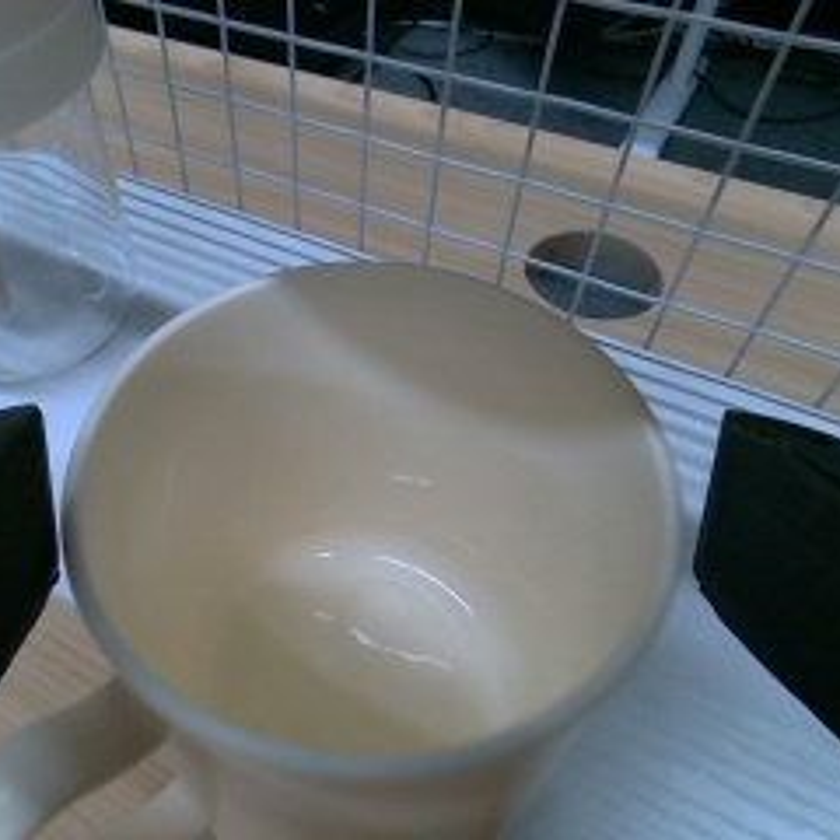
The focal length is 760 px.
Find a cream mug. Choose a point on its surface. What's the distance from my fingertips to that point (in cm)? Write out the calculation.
Where the fingertips would meet: pixel (373, 478), depth ≈ 11.2 cm
Cream mug: pixel (369, 561), depth ≈ 15.4 cm
Ahead = object depth - fingertip depth = 15.4 - 11.2 = 4.2 cm
Right of the fingertips ≈ 0.3 cm
Down from the fingertips ≈ 2.0 cm
Straight-line distance = √(ahead² + right² + down²) = √(4.2² + 0.3² + 2.0²) = 4.7 cm
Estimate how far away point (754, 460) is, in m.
0.086
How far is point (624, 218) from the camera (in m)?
0.298
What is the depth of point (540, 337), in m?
0.111
